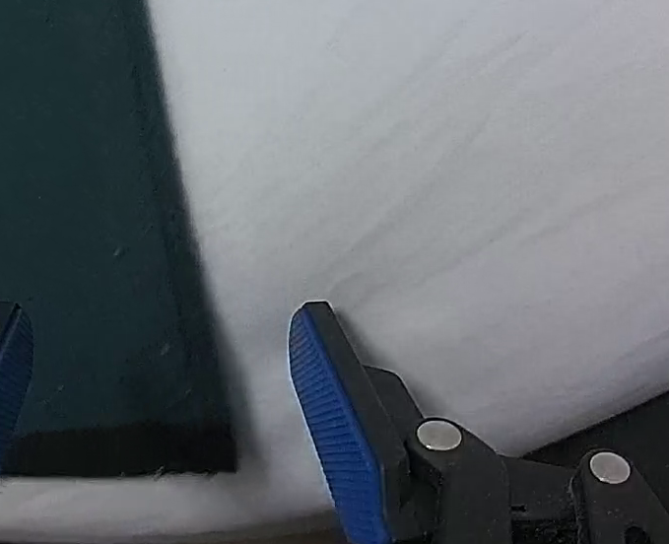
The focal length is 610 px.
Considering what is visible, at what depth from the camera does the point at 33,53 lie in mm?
197

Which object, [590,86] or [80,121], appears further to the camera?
[80,121]

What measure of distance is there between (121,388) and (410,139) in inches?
3.94

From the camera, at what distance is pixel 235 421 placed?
145mm

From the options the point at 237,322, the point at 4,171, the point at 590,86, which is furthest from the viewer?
the point at 4,171

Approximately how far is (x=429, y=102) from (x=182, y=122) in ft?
0.23

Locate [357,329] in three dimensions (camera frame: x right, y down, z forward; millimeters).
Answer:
(5, 12, 130)

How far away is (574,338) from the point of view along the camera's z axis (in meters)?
0.11

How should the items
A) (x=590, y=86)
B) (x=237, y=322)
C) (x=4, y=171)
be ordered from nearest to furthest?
(x=590, y=86) < (x=237, y=322) < (x=4, y=171)

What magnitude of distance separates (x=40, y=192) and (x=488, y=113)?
146 mm

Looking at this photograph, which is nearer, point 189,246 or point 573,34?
point 573,34

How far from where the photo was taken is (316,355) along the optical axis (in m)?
0.11

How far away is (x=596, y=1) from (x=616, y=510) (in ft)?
0.30

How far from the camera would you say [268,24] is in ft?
0.48

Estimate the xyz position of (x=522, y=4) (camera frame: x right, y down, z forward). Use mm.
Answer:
(42, -52, 114)

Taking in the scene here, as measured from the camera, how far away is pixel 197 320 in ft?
0.49

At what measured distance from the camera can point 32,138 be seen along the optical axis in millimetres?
191

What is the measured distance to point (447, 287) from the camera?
0.12 metres

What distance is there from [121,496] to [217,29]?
5.34 inches

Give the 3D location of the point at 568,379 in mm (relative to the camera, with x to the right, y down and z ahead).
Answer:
(46, 21, 110)

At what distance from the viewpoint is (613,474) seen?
0.268ft

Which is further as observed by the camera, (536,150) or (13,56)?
(13,56)

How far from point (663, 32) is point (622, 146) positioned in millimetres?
24
